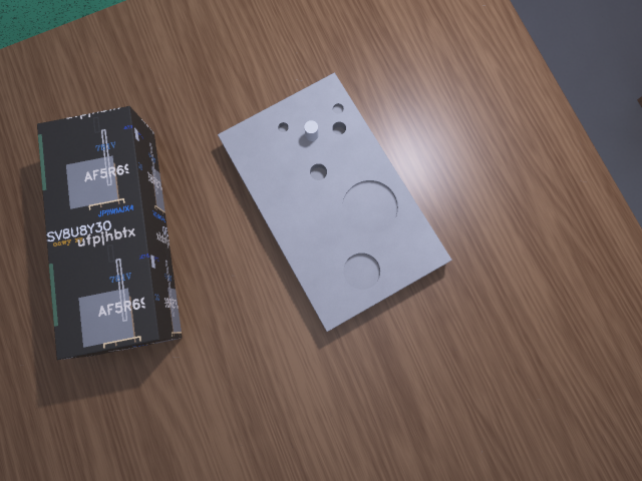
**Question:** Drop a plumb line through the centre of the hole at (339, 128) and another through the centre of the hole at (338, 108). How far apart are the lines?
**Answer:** 2.1 cm

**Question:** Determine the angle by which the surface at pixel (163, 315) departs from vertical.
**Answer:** 0 deg

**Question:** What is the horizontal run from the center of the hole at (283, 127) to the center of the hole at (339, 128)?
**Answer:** 5.5 cm

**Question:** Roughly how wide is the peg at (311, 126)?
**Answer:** 1.3 cm

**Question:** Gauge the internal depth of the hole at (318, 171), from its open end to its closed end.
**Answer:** 1.1 cm

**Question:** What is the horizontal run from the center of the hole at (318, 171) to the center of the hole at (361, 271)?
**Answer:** 10.3 cm

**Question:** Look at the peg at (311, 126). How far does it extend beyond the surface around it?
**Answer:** 1.9 cm

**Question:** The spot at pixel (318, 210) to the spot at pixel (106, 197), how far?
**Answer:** 18.8 cm

